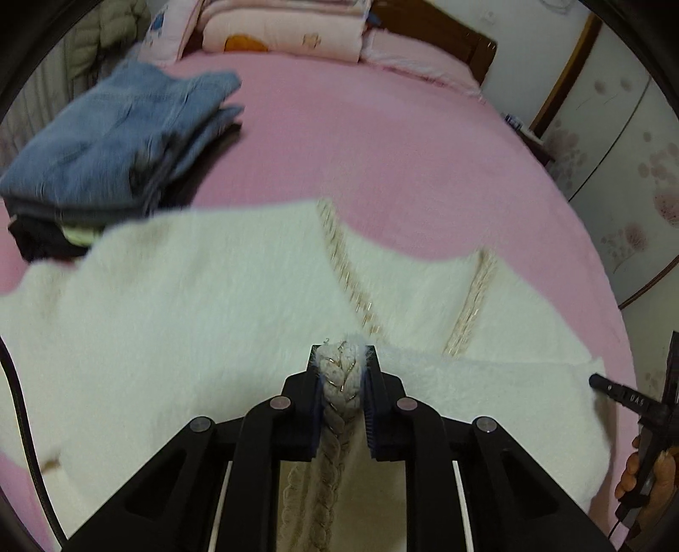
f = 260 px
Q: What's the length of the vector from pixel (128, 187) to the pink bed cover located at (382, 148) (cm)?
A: 34.0 cm
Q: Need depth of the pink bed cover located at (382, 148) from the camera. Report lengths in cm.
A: 35.6 cm
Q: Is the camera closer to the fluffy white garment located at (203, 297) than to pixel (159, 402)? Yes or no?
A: no
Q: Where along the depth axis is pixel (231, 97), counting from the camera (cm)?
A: 38.7 cm
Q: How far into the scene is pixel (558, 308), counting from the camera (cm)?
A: 26.2 cm
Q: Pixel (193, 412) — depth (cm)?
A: 13.8 cm
